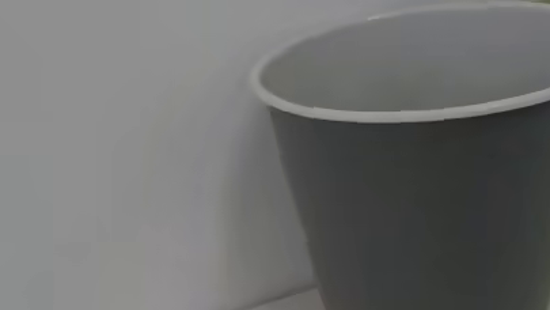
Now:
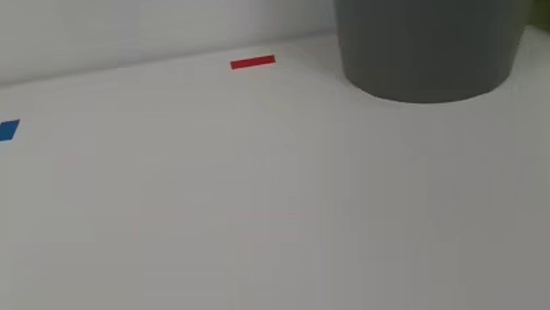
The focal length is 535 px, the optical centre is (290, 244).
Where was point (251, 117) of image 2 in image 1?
out of view
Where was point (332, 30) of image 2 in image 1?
[313, 285]
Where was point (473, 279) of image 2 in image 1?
out of view
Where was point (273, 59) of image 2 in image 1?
out of view
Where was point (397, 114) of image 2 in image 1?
out of view
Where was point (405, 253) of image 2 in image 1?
out of view
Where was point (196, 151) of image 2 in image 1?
out of view
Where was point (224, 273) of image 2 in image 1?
out of view
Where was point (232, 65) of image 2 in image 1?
out of view
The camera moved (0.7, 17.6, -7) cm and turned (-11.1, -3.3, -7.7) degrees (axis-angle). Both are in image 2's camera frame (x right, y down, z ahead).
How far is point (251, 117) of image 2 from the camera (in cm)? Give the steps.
Same point in image 1: out of view, so can't triangulate
Depth ≈ 46.3 cm
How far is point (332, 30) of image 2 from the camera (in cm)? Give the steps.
Same point in image 1: (313, 285)
Lens distortion: small
Corrected for the turn = (313, 285) rotated by (11.1, 3.3, 7.7) degrees = (345, 186)
Disparity in y = 186 - 30 = 156 px
Pixels from centre = 186 - 244 = -58 px
Depth = (focal length × move down - pixels from centre × move ahead) / disparity = (535 × 17.6 - (-58) × (-7)) / 156 = (9416 - 406) / 156 = 9010 / 156 = 57.8 cm
